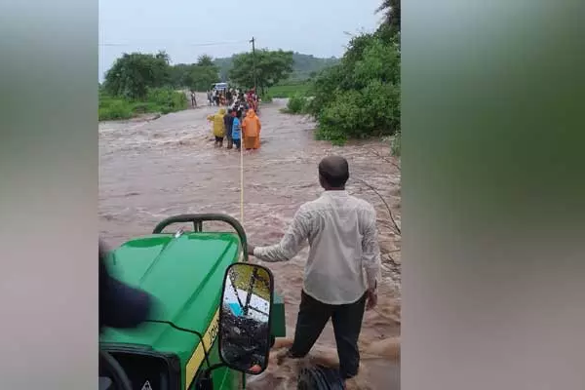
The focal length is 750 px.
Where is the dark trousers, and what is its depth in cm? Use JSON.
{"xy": [340, 330], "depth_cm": 497.9}
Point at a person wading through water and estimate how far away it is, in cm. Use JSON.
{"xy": [331, 265], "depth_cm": 492.3}
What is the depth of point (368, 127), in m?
5.031
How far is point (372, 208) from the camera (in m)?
4.788
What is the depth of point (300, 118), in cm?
536.9
